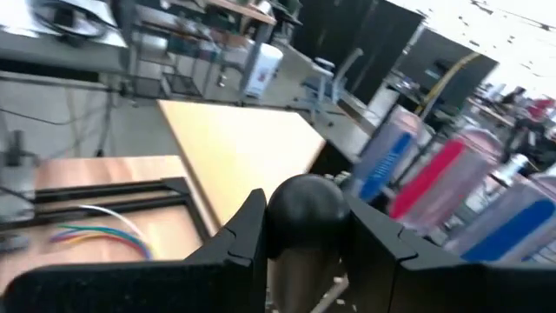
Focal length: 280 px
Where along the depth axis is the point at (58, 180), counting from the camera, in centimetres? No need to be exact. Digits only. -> 58
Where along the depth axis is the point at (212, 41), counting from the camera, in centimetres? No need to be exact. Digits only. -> 269
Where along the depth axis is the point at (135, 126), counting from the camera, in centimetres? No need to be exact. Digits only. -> 215
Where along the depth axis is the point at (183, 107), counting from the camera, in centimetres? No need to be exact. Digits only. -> 108
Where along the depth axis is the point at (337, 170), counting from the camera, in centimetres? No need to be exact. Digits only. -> 23
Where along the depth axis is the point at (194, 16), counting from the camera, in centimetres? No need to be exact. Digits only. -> 244
